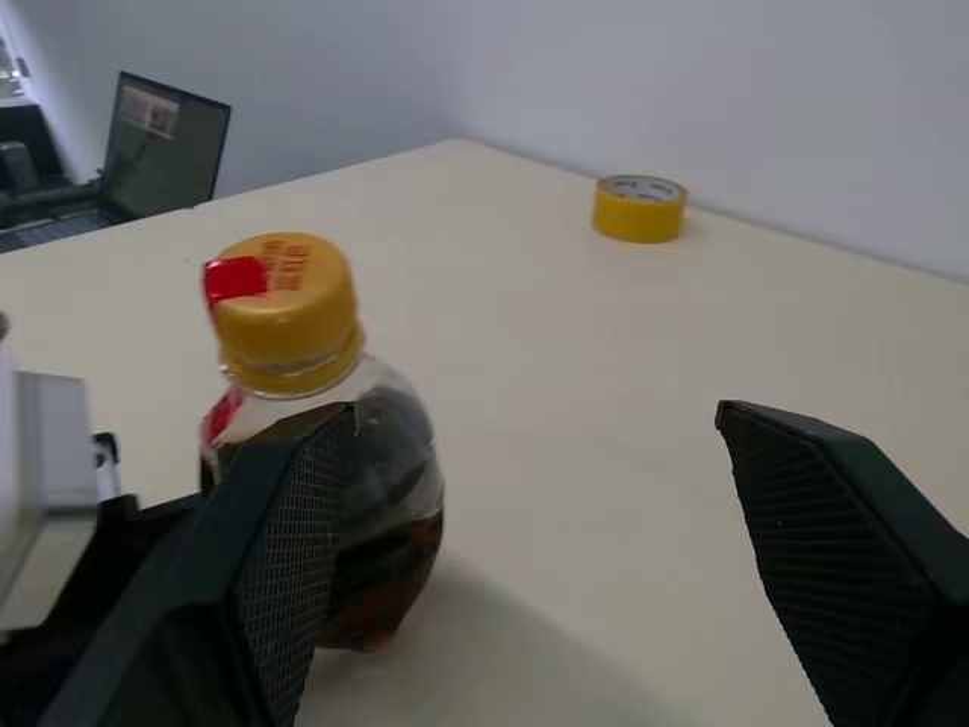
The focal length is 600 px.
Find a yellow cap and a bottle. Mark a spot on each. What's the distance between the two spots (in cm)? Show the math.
Yellow cap: at (291, 340), depth ~ 11.8 cm
Bottle: at (280, 299), depth ~ 11.7 cm
Offset in the image plane ~ 0.8 cm
Depth offset = 11.8 - 11.7 = 0.1 cm
Straight-line distance = sqrt(offset in the image plane**2 + depth offset**2) = sqrt(0.8**2 + 0.1**2) = 0.8 cm
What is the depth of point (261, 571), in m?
0.064
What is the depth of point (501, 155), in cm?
76.1
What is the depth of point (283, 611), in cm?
6.9
